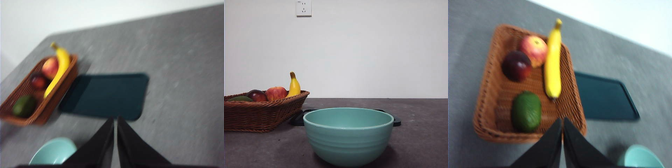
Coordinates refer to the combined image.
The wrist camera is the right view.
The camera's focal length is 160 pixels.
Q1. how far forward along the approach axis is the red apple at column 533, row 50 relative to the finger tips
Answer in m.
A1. 0.262 m

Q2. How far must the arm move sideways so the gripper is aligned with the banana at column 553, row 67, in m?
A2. Left 0.024 m

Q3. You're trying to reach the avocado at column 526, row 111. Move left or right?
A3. Left

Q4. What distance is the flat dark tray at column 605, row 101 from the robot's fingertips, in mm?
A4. 382 mm

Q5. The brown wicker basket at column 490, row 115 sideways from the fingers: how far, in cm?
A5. Left 12.4 cm

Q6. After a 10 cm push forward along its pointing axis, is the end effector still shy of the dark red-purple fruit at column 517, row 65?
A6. Yes

